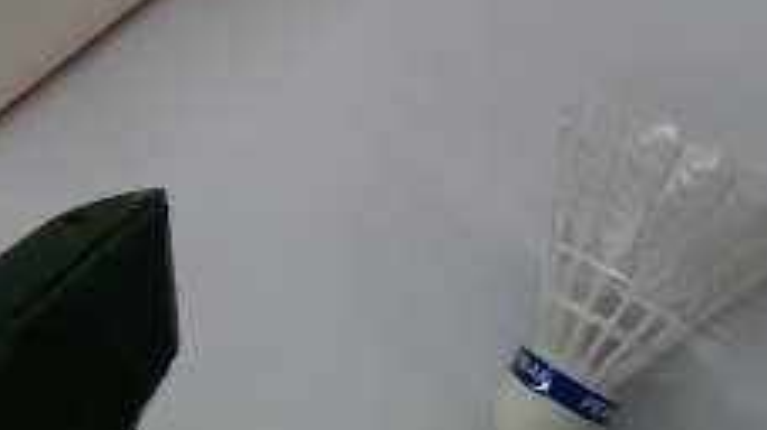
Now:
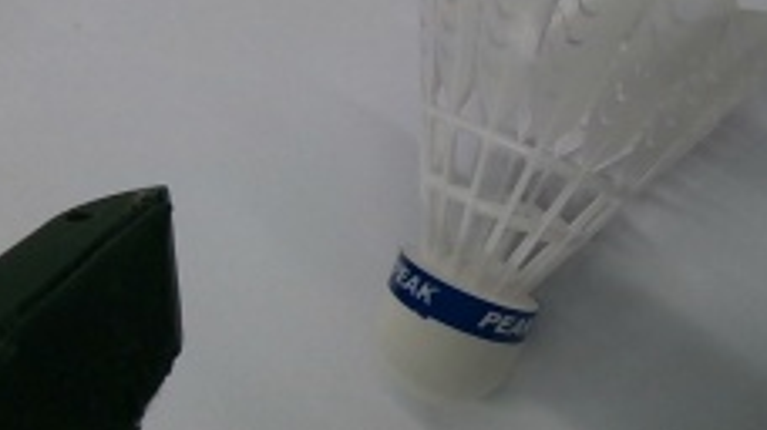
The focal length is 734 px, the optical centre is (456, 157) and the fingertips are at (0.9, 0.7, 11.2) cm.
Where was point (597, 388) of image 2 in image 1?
out of view
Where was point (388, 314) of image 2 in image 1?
[509, 392]
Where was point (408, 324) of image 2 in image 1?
[527, 399]
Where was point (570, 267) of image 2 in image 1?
[645, 377]
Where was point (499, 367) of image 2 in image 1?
out of view
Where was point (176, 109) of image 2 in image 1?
[327, 220]
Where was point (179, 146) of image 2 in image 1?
[328, 249]
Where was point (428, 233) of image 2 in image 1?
[544, 335]
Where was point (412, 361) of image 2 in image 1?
[526, 428]
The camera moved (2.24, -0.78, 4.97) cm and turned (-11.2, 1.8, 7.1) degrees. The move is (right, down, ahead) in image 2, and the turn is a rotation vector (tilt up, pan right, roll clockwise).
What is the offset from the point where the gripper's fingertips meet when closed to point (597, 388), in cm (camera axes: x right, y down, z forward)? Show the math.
Same point in image 1: out of view, so can't triangulate
Depth ≈ 12.8 cm
Right of the camera = (x - centre x) · depth / focal length = (597 - 456) · 12.8 / 734 = 2.5 cm
Down from the camera = (y - centre y) · depth / focal length = (388 - 157) · 12.8 / 734 = 4.0 cm
From the fingertips = (right, down, depth) - fingertips = (2.5, 4.0, 12.8) - (0.9, 0.7, 11.2) = (1.6, 3.3, 1.6) cm
Would the fingertips close on that exact spot? no
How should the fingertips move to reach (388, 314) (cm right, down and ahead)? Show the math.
Same point in image 1: (509, 392)
Lens distortion: small
Corrected for the turn = (509, 392) rotated by (11.2, -1.8, -7.1) degrees = (503, 235)
Disparity in x = 503 - 388 = 115 px
Pixels from centre = 503 - 456 = 47 px
Depth = (focal length · move right - pixels from centre · move ahead) / disparity = (734 · 2.24 - 47 · 4.97) / 115 = (1644.16 - 233.59) / 115 = 1410.57 / 115 = 12.3 cm
Right of the camera = (x - centre x) · depth / focal length = (388 - 456) · 12.3 / 734 = -1.1 cm
Down from the camera = (y - centre y) · depth / focal length = (314 - 157) · 12.3 / 734 = 2.6 cm
From the fingertips = (right, down, depth) - fingertips = (-1.1, 2.6, 12.3) - (0.9, 0.7, 11.2) = (-2.0, 1.9, 1.1) cm
Would the fingertips close on that exact spot? no
